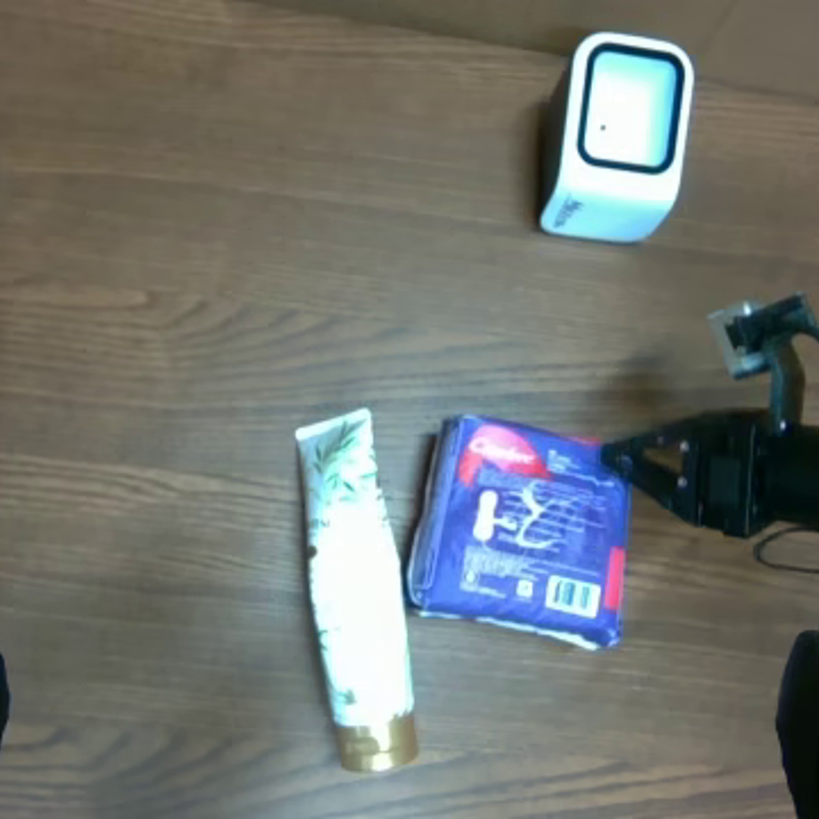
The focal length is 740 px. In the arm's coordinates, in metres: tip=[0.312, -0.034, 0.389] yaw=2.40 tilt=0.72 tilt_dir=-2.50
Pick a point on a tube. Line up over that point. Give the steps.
Tube: at (356, 572)
Going straight down, the gripper lands at: (278, 614)
Gap right in the image ~ 0.043 m
Gap up in the image ~ 0.026 m
Image right, in the arm's axes = (cos(yaw), sin(yaw)) = (cos(2.40), sin(2.40)) = (-0.737, 0.675)
Image up, in the arm's axes = (-sin(yaw), cos(yaw)) = (-0.675, -0.737)
Move = gap right * image right + gap up * image up = 0.043 * (-0.737, 0.675) + 0.026 * (-0.675, -0.737) = (-0.049, 0.010) m
Goal = tip + move = (0.312, -0.034) + (-0.049, 0.010) = (0.263, -0.024) m
Distance to move = sqrt((-0.049)**2 + 0.010**2) = 0.050 m
Lined up before the move (within 0.02 m)? 0.050 >= 0.02, so no
